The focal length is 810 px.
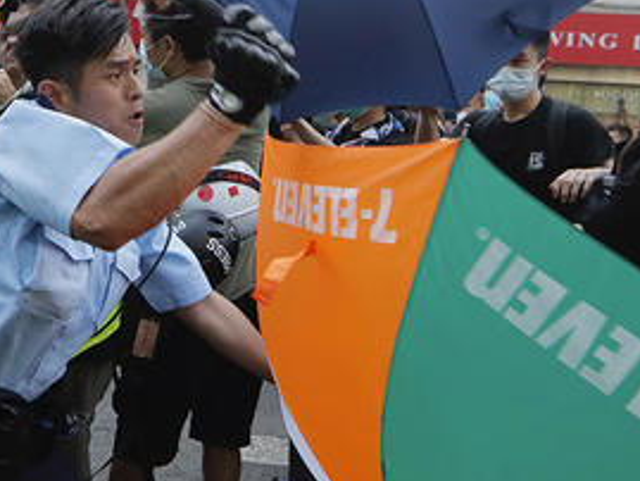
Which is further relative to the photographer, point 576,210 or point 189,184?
point 576,210

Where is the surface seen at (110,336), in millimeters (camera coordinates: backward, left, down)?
(-2340, 619, 284)

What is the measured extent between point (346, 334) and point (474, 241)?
0.35m

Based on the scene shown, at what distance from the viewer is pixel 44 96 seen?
185 cm

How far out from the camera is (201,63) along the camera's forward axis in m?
2.59

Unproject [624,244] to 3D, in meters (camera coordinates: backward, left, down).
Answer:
(-2.81, -1.00, 0.01)

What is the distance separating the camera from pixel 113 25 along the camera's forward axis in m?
1.75

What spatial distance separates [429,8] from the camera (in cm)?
209

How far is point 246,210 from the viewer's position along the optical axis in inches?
100

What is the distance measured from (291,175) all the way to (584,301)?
811mm

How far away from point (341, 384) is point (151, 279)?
0.71m

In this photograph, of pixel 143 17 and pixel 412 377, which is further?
pixel 143 17

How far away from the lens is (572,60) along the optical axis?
1351cm

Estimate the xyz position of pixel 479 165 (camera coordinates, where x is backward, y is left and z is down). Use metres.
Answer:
(-1.22, -0.23, -0.11)

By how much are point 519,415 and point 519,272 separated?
0.20 metres

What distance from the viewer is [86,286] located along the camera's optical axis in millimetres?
1694

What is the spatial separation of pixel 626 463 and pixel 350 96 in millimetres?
1335

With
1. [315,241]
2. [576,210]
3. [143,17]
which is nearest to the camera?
[315,241]

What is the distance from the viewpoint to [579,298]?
3.55 ft

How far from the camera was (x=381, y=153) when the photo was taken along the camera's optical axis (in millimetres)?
1491

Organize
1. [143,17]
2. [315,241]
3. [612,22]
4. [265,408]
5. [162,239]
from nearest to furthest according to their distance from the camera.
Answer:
[315,241]
[162,239]
[143,17]
[265,408]
[612,22]

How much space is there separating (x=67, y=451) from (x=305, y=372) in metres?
0.66
